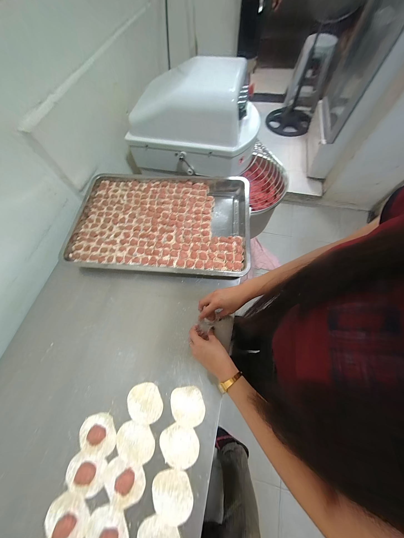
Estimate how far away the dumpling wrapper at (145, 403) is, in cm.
42.4
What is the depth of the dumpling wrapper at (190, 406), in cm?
42.2
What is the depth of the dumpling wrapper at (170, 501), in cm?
36.2
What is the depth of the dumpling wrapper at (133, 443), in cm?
39.8
